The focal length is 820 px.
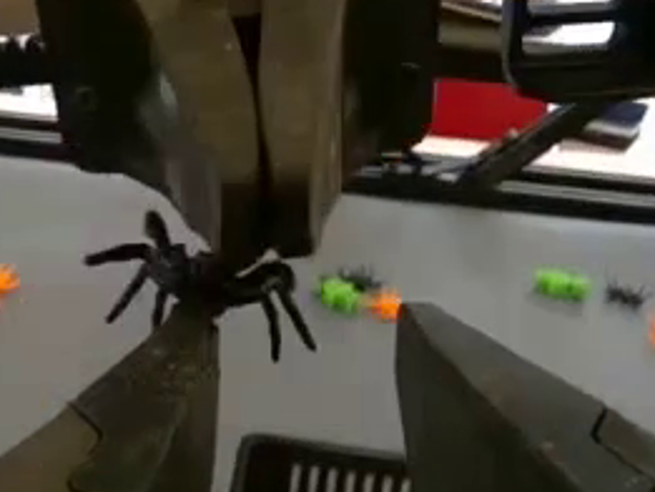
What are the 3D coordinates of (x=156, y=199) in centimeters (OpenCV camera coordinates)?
(-13.5, -3.7, 62.9)

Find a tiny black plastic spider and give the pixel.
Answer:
(202, 279)

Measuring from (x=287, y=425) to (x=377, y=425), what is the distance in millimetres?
46

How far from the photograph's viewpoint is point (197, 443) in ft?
0.280

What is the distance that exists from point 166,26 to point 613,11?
0.352 ft

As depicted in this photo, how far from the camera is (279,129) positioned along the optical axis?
94 millimetres

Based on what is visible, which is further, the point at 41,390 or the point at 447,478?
the point at 41,390

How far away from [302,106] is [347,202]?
0.565m

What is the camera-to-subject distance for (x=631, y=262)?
2.058 ft

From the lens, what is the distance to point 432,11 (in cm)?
14.6

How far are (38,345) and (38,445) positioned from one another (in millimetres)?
399

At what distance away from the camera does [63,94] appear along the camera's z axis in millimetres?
143

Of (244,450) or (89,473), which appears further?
(244,450)

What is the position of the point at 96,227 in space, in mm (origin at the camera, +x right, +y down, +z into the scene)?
(-169, -13, 576)

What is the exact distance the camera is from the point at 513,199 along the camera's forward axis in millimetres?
684

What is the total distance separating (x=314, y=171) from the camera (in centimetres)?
9.2

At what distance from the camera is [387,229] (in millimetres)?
628

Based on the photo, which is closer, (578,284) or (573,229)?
(578,284)
